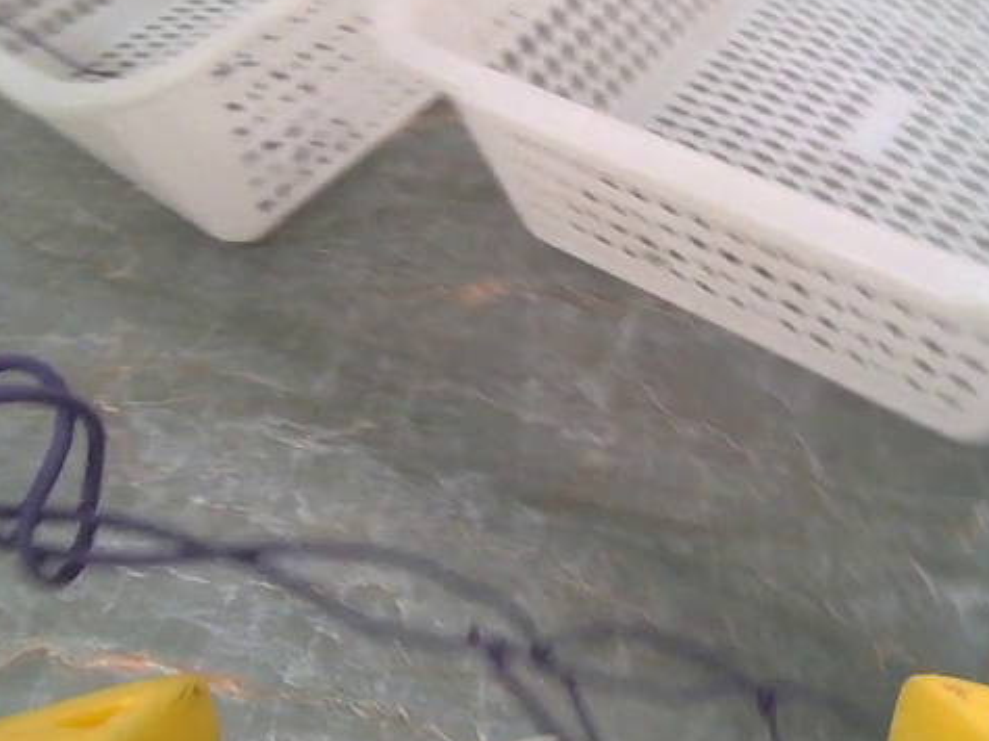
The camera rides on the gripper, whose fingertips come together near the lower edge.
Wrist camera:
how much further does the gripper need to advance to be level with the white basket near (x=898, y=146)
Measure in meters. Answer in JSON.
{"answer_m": 0.287}
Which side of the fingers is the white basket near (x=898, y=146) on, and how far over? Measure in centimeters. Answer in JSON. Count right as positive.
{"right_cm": 14.6}
